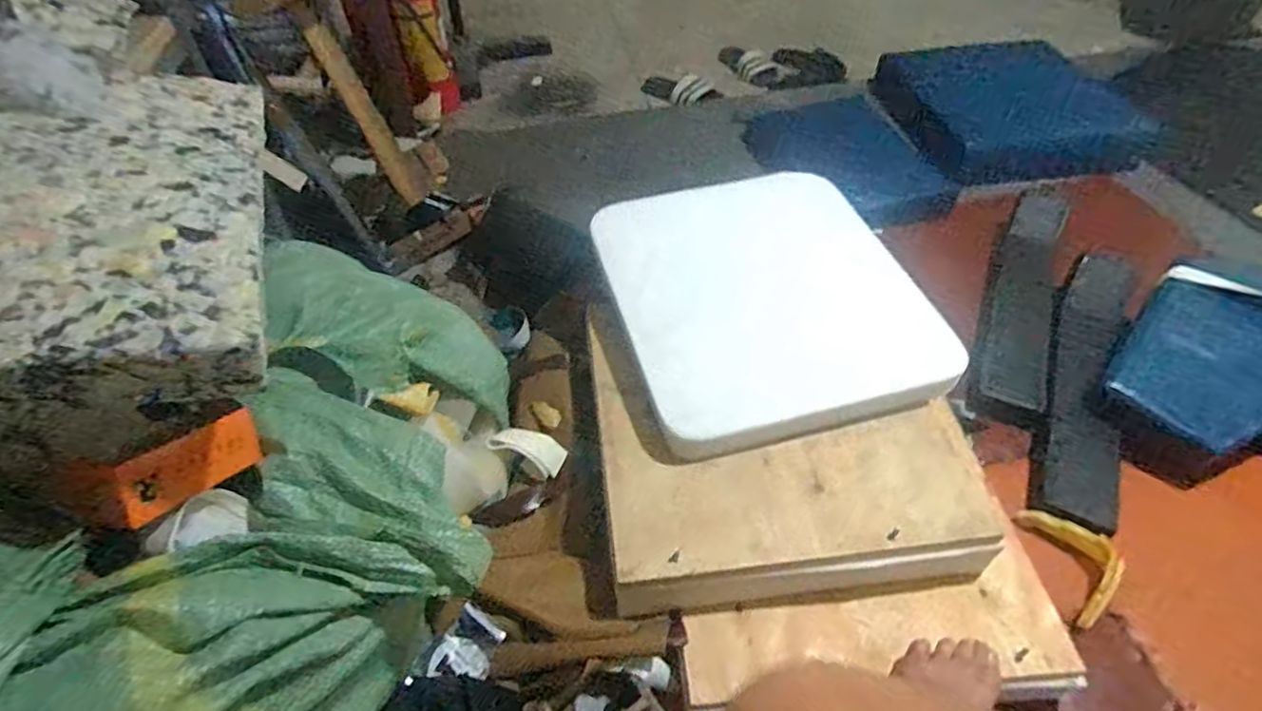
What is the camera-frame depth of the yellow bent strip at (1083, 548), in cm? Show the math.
Edge pixels: (1022, 509), (1088, 629)
Actual span across the line of sight ≈ 19.3 cm
Apparent span = √((1088 − 1022)² + (629 − 509)²) = 137 px
Focal length ≈ 640 px
Depth = focal length × actual span ÷ apparent span = 640 × 19.3 ÷ 137 = 90.2 cm
